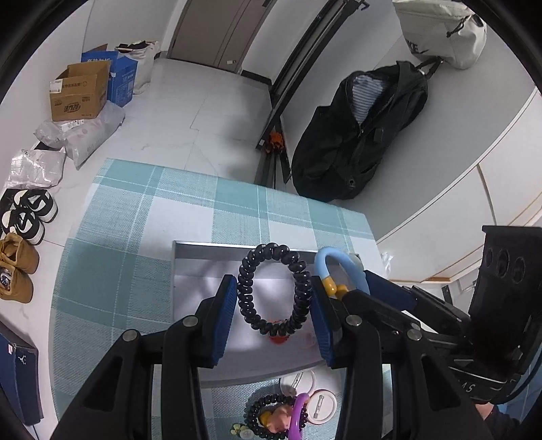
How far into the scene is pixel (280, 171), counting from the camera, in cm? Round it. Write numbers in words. one hundred two centimetres
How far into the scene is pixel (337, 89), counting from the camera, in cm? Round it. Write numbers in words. thirty-three centimetres
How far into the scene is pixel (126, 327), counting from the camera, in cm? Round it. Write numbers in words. thirteen centimetres
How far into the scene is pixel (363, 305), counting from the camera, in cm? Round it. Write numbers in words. eleven centimetres
